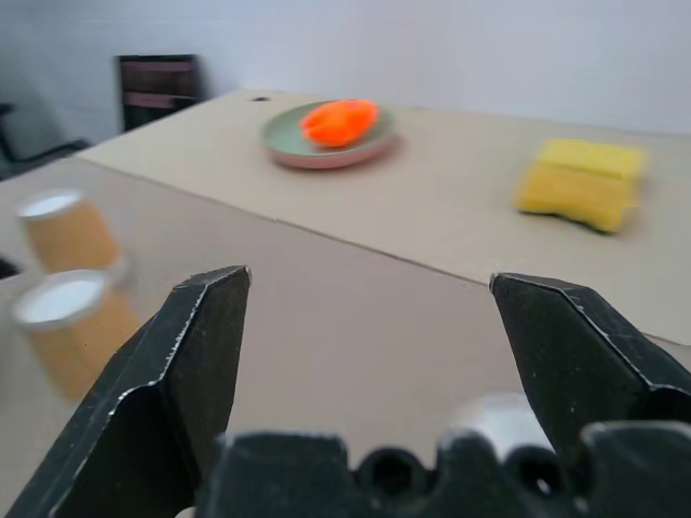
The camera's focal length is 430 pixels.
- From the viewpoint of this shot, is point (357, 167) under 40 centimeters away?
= no
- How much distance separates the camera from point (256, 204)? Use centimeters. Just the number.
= 50.5
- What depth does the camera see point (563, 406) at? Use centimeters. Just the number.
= 7.5
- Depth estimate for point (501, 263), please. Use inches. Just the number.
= 15.1
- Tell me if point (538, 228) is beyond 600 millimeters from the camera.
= no
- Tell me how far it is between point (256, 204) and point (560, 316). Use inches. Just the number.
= 18.0
